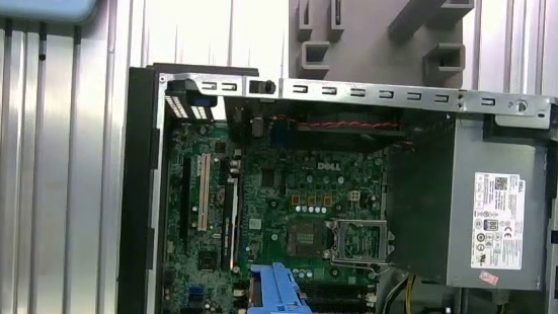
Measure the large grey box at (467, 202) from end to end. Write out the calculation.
Actual size ≈ 13.6 cm
Endpoints: (464, 287), (471, 119)
Size in the image = √((471 - 464)² + (287 - 119)²) = 168 px
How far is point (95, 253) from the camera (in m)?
0.473
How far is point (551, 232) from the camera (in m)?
0.318
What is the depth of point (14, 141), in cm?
46.9
